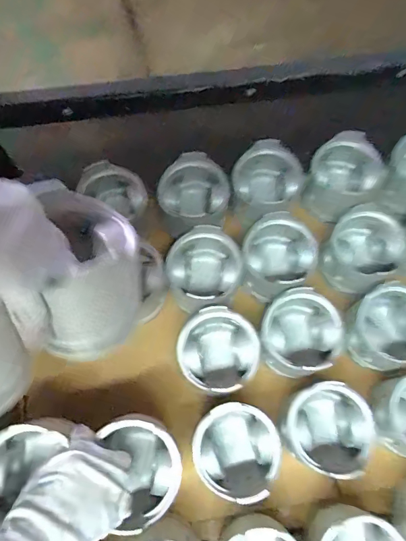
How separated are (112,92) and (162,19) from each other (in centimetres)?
182.1

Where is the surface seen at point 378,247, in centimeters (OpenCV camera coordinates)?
(25.4, -3.4, 63.2)

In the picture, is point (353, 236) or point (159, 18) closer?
point (353, 236)

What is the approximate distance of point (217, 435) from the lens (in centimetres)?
56.9

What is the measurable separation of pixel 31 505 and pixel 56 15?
196.1 cm

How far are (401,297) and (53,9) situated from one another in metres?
1.86

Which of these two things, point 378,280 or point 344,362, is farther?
point 344,362

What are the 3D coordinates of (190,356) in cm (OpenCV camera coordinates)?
(-1.6, 11.2, 56.5)

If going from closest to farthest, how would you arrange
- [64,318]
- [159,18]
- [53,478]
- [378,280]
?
[64,318] < [53,478] < [378,280] < [159,18]

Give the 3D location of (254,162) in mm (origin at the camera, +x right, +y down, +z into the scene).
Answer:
(80, -167, 676)

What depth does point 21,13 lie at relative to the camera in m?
1.81

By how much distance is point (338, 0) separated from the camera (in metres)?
1.43

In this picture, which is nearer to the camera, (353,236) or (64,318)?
(64,318)

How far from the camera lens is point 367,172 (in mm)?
685

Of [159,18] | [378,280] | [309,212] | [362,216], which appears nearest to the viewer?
[378,280]

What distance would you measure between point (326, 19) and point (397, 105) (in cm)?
110.3

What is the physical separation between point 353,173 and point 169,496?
0.54m

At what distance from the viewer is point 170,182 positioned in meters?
0.66

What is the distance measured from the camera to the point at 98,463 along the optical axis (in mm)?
420

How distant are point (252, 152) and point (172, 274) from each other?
8.78 inches

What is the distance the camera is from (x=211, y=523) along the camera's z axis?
573mm

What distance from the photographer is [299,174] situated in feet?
2.21

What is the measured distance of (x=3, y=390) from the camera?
32.9cm
